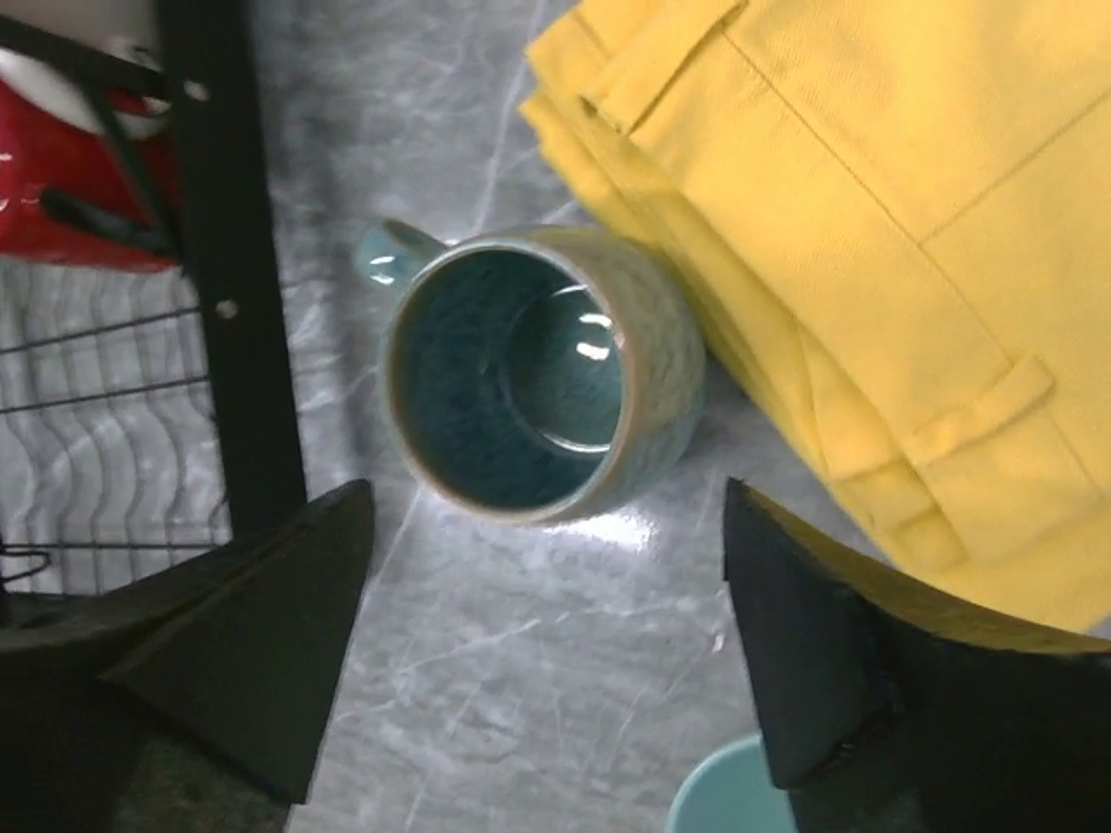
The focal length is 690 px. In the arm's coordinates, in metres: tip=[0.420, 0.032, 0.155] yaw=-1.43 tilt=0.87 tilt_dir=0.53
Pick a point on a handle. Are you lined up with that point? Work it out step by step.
Handle: at (394, 250)
Spot straight below the gripper: (644, 454)
Error right in the picture ≈ -0.094 m
Error up in the picture ≈ 0.069 m
Picture right, in the arm's axes = (cos(yaw), sin(yaw)) = (cos(-1.43), sin(-1.43)) = (0.140, -0.990)
Picture up, in the arm's axes = (-sin(yaw), cos(yaw)) = (0.990, 0.140)
Move = error right * picture right + error up * picture up = -0.094 * (0.140, -0.990) + 0.069 * (0.990, 0.140) = (0.055, 0.103) m
New position = tip + move = (0.420, 0.032) + (0.055, 0.103) = (0.475, 0.135) m
Length of the move = sqrt(0.055^2 + 0.103^2) = 0.117 m
Lined up (within 0.02 m)? 0.117 >= 0.02, so no
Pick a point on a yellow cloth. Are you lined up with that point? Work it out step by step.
Yellow cloth: at (870, 181)
Spot straight below the gripper: (644, 454)
Error right in the picture ≈ 0.062 m
Error up in the picture ≈ 0.085 m
Picture right, in the arm's axes = (cos(yaw), sin(yaw)) = (cos(-1.43), sin(-1.43)) = (0.140, -0.990)
Picture up, in the arm's axes = (-sin(yaw), cos(yaw)) = (0.990, 0.140)
Move = error right * picture right + error up * picture up = 0.062 * (0.140, -0.990) + 0.085 * (0.990, 0.140) = (0.093, -0.049) m
New position = tip + move = (0.420, 0.032) + (0.093, -0.049) = (0.513, -0.017) m
Length of the move = sqrt(0.093^2 + (-0.049)^2) = 0.105 m
Lined up (within 0.02 m)? 0.105 >= 0.02, so no
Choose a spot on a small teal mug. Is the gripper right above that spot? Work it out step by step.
Small teal mug: at (542, 372)
Spot straight below the gripper: (644, 454)
Error right in the picture ≈ -0.063 m
Error up in the picture ≈ 0.023 m
Picture right, in the arm's axes = (cos(yaw), sin(yaw)) = (cos(-1.43), sin(-1.43)) = (0.140, -0.990)
Picture up, in the arm's axes = (-sin(yaw), cos(yaw)) = (0.990, 0.140)
Move = error right * picture right + error up * picture up = -0.063 * (0.140, -0.990) + 0.023 * (0.990, 0.140) = (0.014, 0.066) m
New position = tip + move = (0.420, 0.032) + (0.014, 0.066) = (0.434, 0.098) m
Length of the move = sqrt(0.014^2 + 0.066^2) = 0.067 m
Lined up (within 0.02 m)? 0.067 >= 0.02, so no
